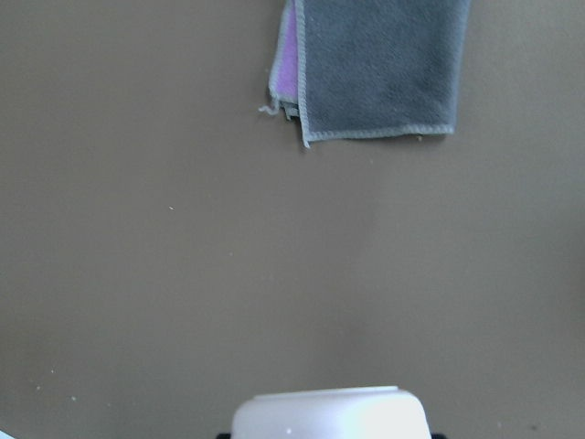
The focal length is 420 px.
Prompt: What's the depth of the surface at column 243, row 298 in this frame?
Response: Approx. 32.1 cm.

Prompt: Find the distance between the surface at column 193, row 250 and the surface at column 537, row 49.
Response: Approx. 28.2 cm.

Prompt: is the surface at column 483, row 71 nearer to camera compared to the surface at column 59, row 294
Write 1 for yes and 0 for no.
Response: 1

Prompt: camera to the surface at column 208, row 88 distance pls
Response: Approx. 31.6 cm.

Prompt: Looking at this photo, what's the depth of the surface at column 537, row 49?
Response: Approx. 28.6 cm.

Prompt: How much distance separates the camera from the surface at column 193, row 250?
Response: Approx. 32.4 cm.

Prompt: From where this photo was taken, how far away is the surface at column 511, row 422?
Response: Approx. 30.0 cm.

